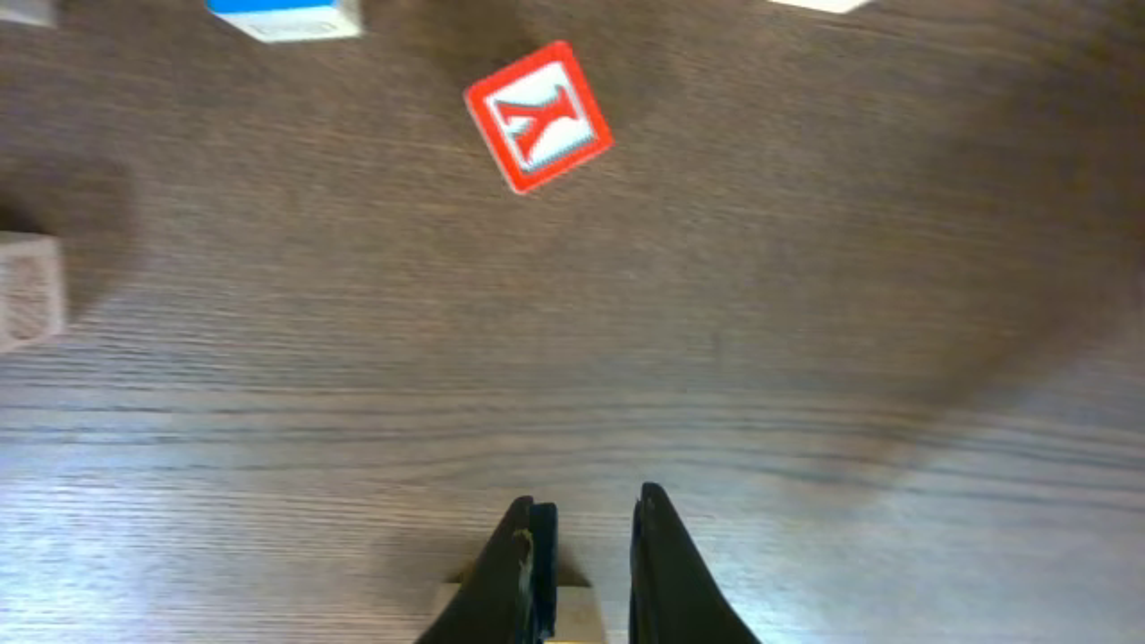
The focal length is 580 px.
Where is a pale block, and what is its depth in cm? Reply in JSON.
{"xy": [33, 303], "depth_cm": 16.6}
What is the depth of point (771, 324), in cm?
21.0
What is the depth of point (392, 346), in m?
0.20
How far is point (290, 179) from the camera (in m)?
0.18
